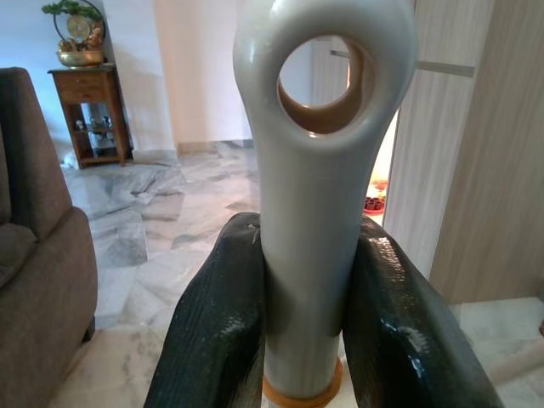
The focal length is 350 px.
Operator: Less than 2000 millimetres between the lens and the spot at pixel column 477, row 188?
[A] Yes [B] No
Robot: [A] Yes
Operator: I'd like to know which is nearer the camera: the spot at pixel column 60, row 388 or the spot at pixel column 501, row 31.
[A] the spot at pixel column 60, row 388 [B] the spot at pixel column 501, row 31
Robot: [B] the spot at pixel column 501, row 31
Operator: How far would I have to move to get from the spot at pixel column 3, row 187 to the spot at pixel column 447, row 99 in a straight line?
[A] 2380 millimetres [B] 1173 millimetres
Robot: [B] 1173 millimetres
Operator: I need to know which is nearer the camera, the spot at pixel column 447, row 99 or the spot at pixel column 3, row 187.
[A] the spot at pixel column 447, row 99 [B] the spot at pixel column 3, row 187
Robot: [B] the spot at pixel column 3, row 187
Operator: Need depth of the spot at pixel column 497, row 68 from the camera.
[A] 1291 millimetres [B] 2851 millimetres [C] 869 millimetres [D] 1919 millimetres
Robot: [C] 869 millimetres
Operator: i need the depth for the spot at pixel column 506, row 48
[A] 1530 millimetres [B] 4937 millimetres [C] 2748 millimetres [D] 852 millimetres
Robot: [D] 852 millimetres
